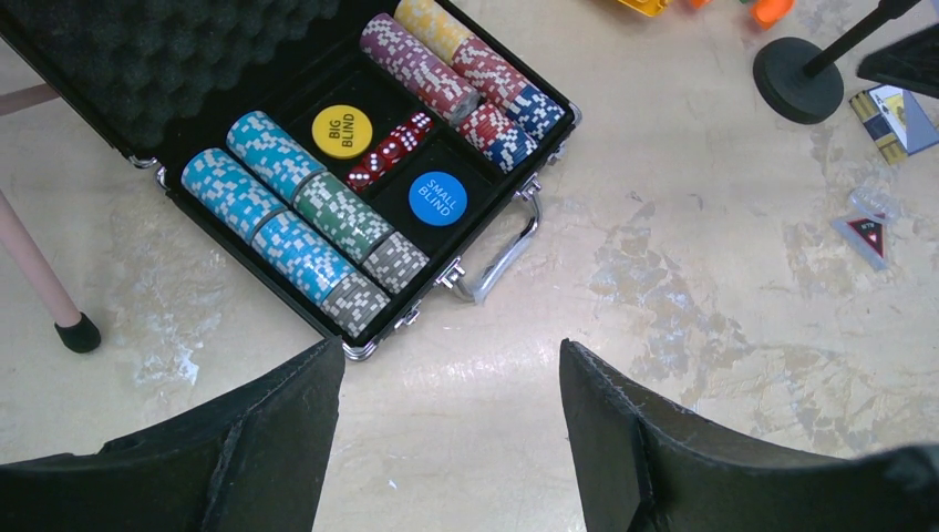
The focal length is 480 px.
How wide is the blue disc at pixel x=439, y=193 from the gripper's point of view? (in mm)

49

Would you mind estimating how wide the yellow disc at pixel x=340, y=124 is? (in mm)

50

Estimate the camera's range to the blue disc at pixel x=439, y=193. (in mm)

409

